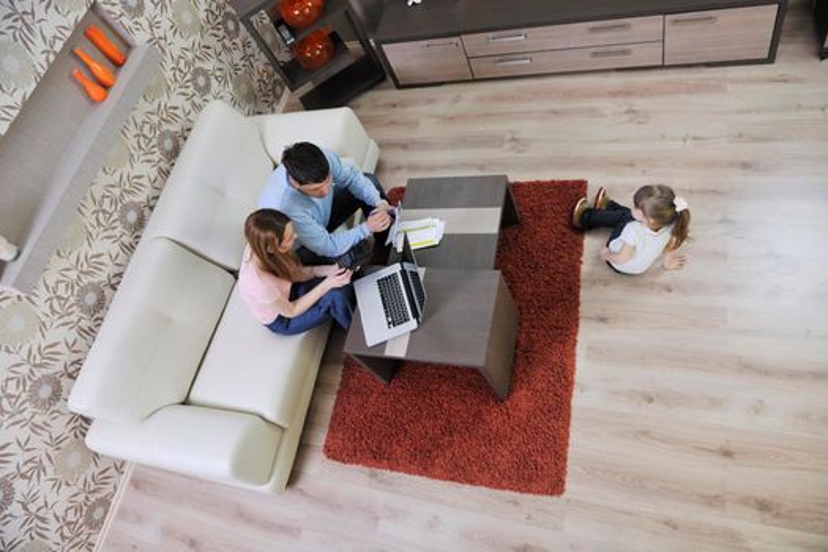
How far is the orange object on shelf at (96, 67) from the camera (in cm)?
252.9
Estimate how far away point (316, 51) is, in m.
3.645
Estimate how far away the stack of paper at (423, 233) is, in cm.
258.0
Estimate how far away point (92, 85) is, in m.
2.490
